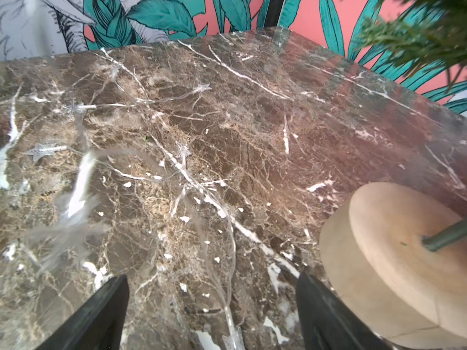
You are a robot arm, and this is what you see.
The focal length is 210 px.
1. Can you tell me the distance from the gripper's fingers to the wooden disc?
14.1 cm
